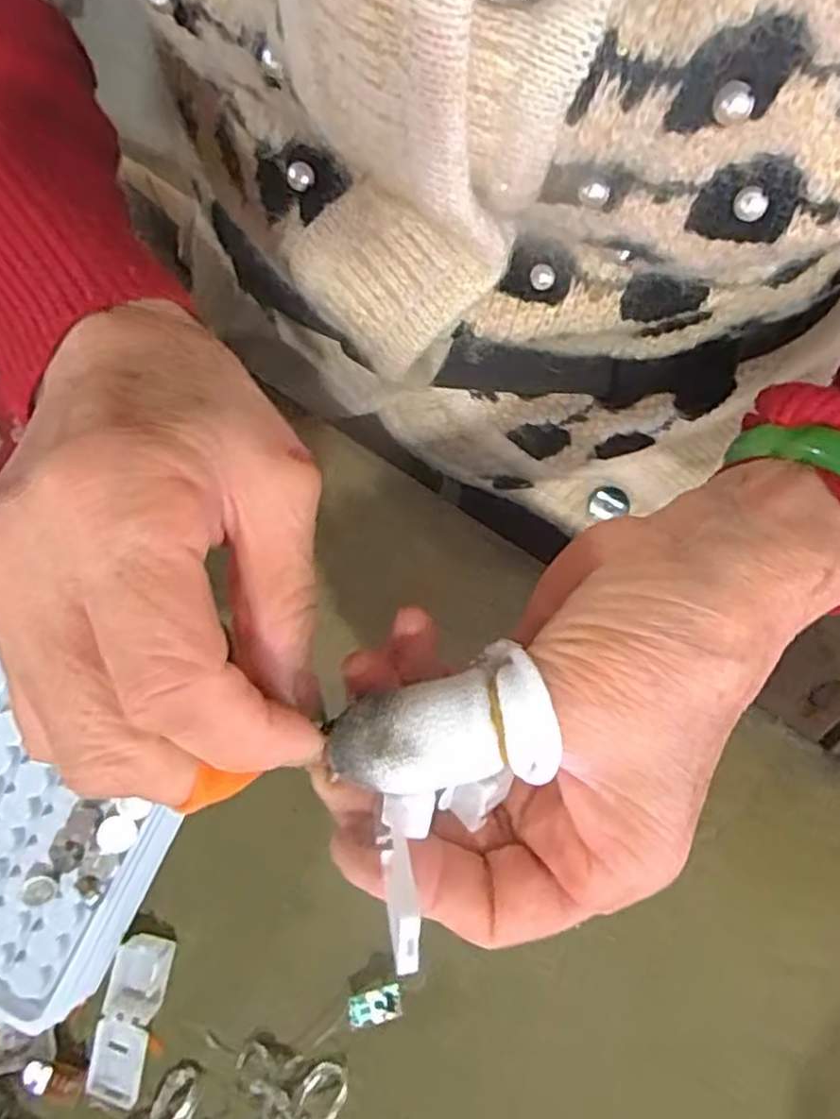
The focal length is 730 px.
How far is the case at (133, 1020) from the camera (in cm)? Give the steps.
Opposite edges: (150, 933), (105, 1106)
True span ≈ 6.5 cm
Apparent span = sqrt((150 - 105)^2 + (1106 - 933)^2) = 179 px
Depth = focal length * true span / apparent span = 730 * 6.5 / 179 = 26.5 cm
